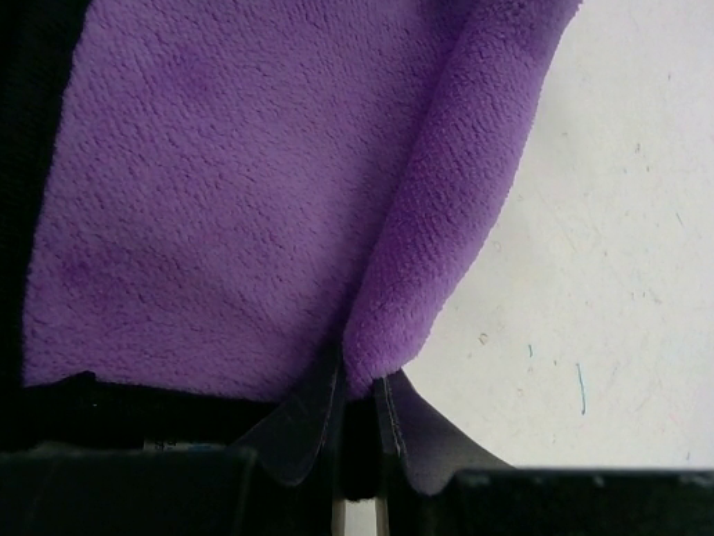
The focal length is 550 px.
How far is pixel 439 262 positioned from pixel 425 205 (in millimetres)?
16

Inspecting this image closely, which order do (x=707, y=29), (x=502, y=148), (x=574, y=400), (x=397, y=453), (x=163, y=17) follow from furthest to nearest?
1. (x=707, y=29)
2. (x=574, y=400)
3. (x=502, y=148)
4. (x=163, y=17)
5. (x=397, y=453)

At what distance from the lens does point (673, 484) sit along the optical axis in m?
0.032

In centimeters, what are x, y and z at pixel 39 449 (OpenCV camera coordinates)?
(-6.4, 3.7, 10.8)

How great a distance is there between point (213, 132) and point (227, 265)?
0.107 ft

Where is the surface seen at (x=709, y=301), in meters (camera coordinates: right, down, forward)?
(0.230, 0.022, 0.348)

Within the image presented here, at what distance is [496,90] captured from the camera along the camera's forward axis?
0.153m

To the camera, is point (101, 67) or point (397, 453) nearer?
point (397, 453)

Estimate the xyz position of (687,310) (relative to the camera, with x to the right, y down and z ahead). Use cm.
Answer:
(20.1, 2.6, 32.4)

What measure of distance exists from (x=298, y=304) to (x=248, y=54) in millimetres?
65

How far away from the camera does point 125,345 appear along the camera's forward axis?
0.394ft

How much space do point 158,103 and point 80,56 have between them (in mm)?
18

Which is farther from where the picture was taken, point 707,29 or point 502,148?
point 707,29

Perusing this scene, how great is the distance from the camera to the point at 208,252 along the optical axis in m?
0.131

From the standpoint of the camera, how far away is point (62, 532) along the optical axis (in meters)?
0.030

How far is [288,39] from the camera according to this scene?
0.484ft

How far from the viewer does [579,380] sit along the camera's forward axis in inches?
9.63

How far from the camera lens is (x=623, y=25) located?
11.23 inches

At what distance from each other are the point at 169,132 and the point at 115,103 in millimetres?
13

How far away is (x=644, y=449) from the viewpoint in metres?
0.284

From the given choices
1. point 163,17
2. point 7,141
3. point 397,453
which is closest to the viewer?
point 397,453

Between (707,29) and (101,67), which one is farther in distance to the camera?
(707,29)

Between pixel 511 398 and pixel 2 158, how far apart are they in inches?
7.19
